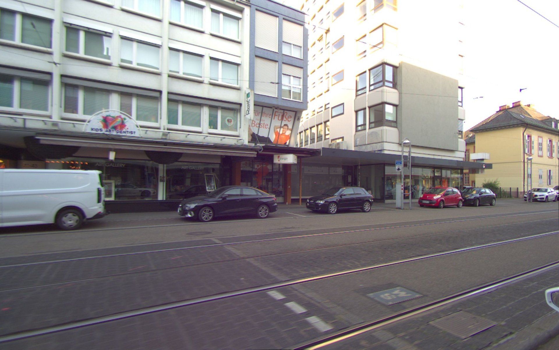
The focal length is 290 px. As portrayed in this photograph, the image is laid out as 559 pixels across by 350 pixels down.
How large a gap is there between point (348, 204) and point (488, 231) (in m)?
7.99

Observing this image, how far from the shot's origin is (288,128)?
20.3 meters

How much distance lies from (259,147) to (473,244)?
1133 centimetres

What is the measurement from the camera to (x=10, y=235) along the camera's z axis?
8129mm

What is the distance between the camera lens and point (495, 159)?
38.2 meters

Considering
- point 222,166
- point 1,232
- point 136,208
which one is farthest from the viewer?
point 222,166

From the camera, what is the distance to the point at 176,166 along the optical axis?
26.3 metres

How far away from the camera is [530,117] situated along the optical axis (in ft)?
140

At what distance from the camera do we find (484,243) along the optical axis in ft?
22.3

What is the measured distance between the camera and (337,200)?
15446 millimetres

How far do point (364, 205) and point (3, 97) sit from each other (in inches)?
701

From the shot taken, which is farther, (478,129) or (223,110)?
(478,129)

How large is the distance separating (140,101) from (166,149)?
3.35m

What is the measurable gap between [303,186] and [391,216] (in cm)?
1026

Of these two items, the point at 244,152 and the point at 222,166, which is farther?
the point at 222,166

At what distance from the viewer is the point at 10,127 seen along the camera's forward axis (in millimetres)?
10591

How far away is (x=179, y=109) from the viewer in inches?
621

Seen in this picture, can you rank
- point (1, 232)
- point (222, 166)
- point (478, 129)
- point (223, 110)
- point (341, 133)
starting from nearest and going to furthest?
point (1, 232) < point (223, 110) < point (222, 166) < point (341, 133) < point (478, 129)

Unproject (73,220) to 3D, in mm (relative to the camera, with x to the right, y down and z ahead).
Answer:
(-6975, 1396, 9592)

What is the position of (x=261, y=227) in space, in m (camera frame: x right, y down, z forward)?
(-0.70, 1.65, 9.80)

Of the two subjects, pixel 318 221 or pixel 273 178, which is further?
pixel 273 178

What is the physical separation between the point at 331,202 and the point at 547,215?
9633 mm

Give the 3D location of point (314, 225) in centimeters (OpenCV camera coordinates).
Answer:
(115, 164, 1017)
